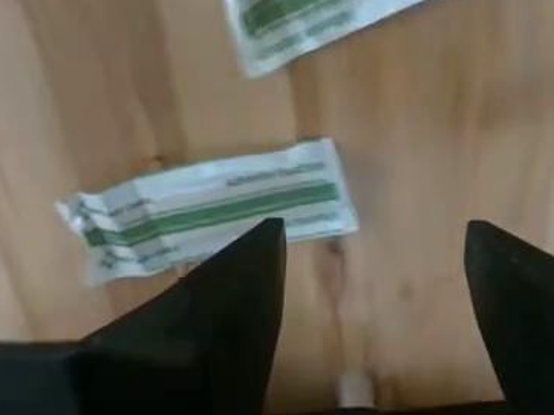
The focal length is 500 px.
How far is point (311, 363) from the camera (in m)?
0.172
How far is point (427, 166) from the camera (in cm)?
14.9
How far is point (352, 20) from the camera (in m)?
0.131
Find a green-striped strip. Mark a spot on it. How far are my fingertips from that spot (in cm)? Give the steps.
Where the fingertips would meet: at (384, 251), depth ≈ 11.0 cm
Green-striped strip: at (224, 213), depth ≈ 15.1 cm
Ahead = object depth − fingertip depth = 15.1 − 11.0 = 4.1 cm
Right of the fingertips ≈ -4.5 cm
Down from the fingertips ≈ -0.4 cm
Distance = √(ahead² + right² + down²) = √(4.1² + (-4.5)² + (-0.4)²) = 6.1 cm
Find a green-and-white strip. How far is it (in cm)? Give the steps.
Location: (156, 222)
Edge pixels: (85, 238), (344, 183)
Span in pixels = √((344 − 85)² + (238 − 183)²) = 265 px
Actual span ≈ 8.2 cm
Depth = focal length × actual span ÷ span in pixels = 500 × 8.2 ÷ 265 = 15.5 cm
